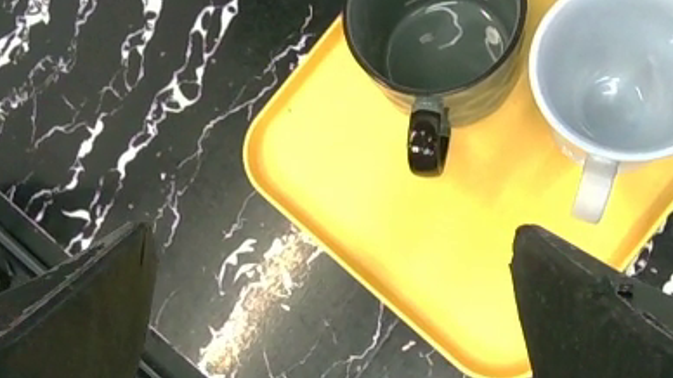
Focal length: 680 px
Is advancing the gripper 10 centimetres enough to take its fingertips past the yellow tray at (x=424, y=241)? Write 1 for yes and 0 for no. 0
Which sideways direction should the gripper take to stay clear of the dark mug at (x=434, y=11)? left
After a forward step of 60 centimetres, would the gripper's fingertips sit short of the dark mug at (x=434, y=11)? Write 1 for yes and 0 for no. 0
